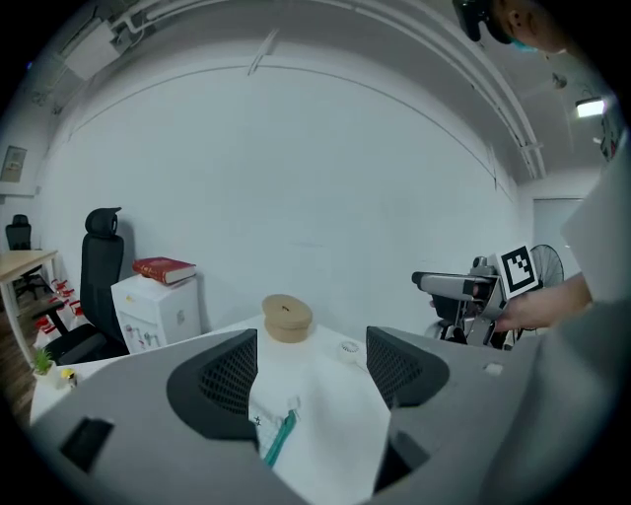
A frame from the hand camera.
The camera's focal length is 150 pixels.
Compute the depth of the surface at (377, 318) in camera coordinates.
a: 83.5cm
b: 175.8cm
a
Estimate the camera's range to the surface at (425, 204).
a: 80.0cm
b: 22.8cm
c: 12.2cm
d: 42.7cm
a
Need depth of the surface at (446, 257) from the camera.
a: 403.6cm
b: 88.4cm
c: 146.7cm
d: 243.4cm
b
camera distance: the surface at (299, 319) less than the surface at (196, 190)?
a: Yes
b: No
a
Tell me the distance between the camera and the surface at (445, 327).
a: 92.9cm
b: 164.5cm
a
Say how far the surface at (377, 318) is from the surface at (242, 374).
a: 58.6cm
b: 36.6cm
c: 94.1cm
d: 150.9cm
c
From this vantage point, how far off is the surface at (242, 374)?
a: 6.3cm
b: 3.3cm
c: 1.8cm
a
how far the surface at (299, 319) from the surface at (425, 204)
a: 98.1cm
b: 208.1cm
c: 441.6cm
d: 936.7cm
a
